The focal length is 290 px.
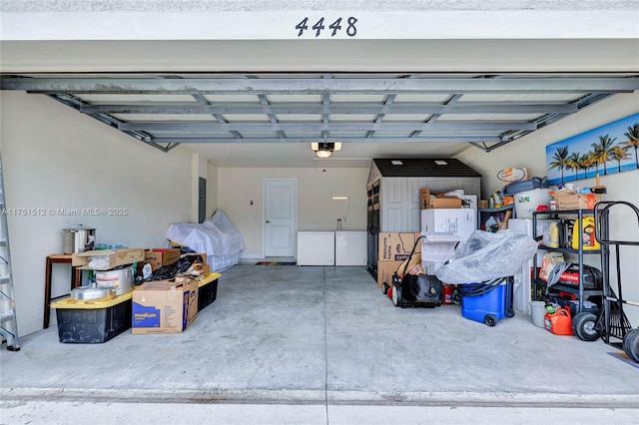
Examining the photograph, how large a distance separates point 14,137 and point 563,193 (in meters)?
5.37

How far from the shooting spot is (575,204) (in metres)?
2.79

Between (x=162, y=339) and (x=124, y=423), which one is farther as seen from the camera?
(x=162, y=339)

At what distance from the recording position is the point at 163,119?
143 inches

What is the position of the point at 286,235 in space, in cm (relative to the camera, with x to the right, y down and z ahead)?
(-90, 63, 768)

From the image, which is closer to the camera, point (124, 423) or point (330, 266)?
point (124, 423)

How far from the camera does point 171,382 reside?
1.97 m

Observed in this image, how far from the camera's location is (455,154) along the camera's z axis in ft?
19.4

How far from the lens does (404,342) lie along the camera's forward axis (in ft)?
8.55

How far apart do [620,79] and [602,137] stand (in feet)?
2.25

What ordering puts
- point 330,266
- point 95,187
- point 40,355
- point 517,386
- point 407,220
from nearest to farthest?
point 517,386 → point 40,355 → point 95,187 → point 407,220 → point 330,266

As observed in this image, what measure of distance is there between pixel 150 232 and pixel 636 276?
19.8 feet

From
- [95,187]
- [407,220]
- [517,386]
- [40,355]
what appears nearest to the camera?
[517,386]

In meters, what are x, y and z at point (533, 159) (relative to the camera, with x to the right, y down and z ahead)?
(2.97, -0.74, 3.95)

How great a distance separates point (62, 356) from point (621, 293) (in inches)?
197

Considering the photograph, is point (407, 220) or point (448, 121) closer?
point (448, 121)

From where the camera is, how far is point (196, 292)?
10.5ft

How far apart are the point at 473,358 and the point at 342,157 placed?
187 inches

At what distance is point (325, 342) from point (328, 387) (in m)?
0.70

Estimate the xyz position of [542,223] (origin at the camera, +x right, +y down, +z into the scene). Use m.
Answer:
(2.64, 0.14, 3.37)

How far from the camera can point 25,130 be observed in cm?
274

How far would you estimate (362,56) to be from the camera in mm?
2025

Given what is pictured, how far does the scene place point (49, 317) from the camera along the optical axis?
2949 mm
